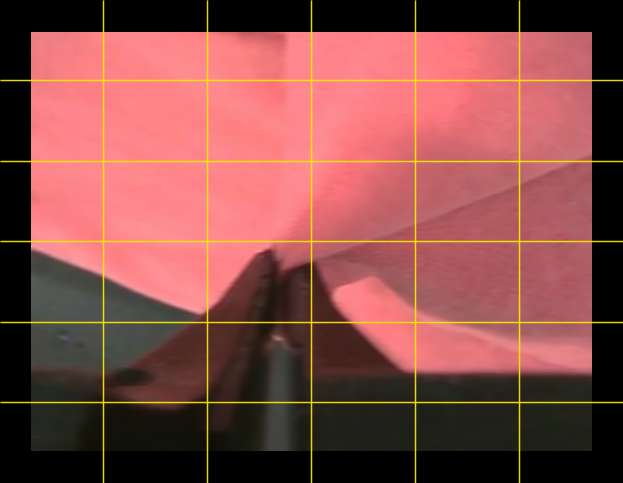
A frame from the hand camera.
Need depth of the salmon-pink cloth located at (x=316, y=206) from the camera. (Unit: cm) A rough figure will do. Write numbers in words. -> fourteen centimetres
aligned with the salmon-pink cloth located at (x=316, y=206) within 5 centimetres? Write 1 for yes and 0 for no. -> 1
